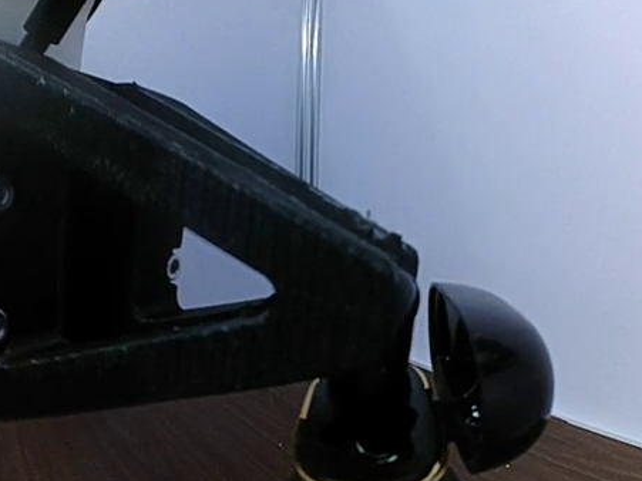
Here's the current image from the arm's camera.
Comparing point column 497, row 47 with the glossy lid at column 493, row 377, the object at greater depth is point column 497, row 47.
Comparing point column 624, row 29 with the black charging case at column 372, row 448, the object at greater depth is point column 624, row 29.
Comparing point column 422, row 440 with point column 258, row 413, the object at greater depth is point column 258, row 413.
